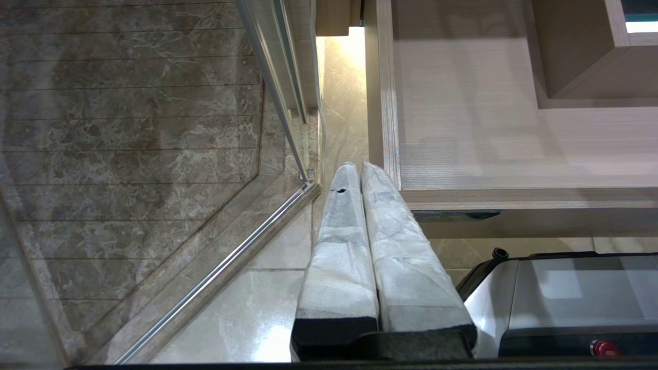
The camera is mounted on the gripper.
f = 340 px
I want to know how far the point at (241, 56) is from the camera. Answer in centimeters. 72.9 centimeters
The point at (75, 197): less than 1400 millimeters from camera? Yes
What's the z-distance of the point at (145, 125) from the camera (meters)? 0.690 meters
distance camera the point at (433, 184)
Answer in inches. 16.9 inches
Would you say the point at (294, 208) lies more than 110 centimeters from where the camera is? No
